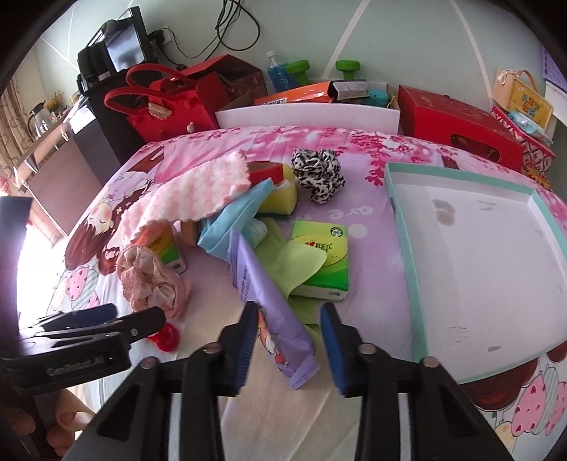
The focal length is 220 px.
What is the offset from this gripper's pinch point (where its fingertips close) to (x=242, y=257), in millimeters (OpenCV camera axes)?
(-30, -32, 11)

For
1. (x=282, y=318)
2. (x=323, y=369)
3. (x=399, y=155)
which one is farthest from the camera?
(x=399, y=155)

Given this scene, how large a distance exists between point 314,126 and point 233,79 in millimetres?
447

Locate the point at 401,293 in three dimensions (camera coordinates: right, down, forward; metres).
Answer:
(0.094, 0.035, 0.159)

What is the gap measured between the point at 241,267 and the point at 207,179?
3.68 inches

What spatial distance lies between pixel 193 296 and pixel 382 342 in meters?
0.164

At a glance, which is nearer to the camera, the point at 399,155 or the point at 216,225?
the point at 216,225

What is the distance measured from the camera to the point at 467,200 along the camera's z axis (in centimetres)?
20.3

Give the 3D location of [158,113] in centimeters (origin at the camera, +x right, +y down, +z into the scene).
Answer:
(-32.9, -35.0, 40.3)

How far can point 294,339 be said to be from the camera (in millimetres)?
110

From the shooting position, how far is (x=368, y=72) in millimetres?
462

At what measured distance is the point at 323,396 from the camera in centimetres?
12.4

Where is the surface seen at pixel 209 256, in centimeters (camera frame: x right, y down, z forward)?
(-7.7, 0.6, 20.9)

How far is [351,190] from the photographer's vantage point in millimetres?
240

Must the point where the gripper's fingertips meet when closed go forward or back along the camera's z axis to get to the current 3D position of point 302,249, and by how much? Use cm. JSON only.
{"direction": "forward", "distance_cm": 3.3}

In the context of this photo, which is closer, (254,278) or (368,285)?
(254,278)

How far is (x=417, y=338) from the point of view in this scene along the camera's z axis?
12.3cm

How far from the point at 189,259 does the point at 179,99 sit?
16.60 inches

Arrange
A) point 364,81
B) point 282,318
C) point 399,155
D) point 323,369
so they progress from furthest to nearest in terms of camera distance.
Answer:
point 364,81, point 399,155, point 323,369, point 282,318

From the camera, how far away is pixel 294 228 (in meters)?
0.184

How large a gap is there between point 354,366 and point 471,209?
257 mm

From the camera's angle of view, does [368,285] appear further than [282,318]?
Yes

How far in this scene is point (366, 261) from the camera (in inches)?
7.18

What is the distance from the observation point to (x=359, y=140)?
1.012 ft

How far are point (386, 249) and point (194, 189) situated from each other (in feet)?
0.596

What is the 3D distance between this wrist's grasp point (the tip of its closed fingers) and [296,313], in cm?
3.6

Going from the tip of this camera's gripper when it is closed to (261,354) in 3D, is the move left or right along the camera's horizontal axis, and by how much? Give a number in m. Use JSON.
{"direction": "left", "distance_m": 0.020}
